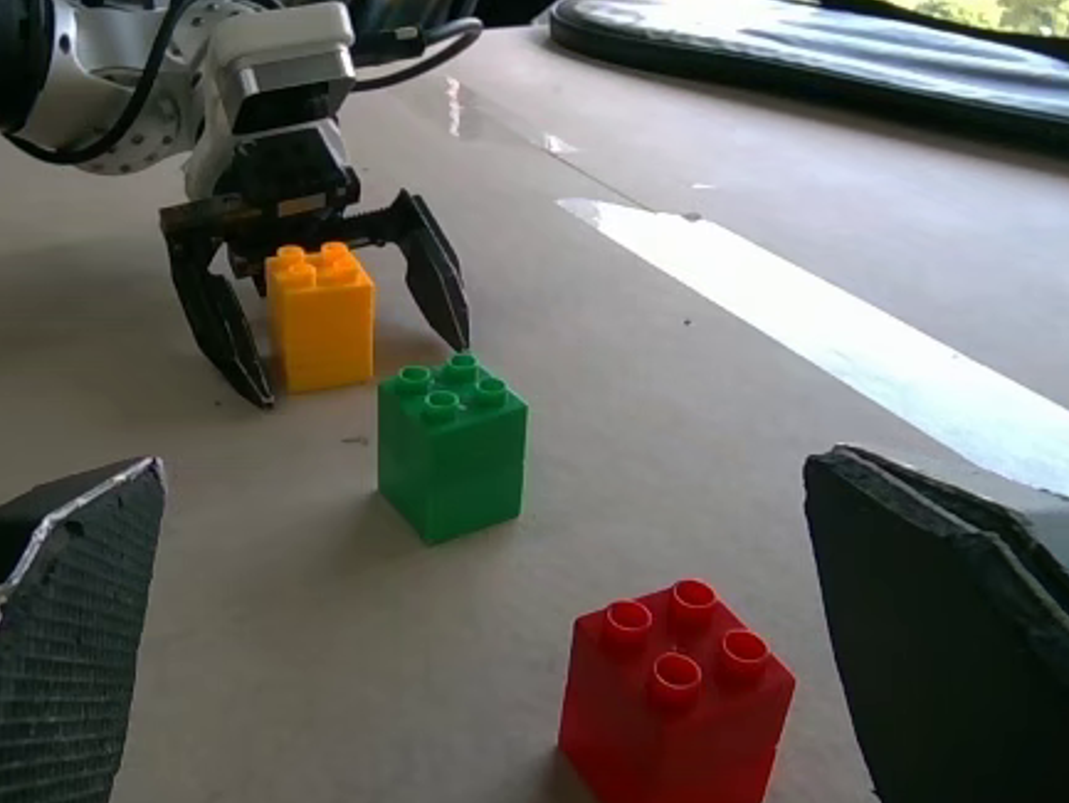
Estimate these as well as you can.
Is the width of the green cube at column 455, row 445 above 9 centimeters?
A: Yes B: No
B
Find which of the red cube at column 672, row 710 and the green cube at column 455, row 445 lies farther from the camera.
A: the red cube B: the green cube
B
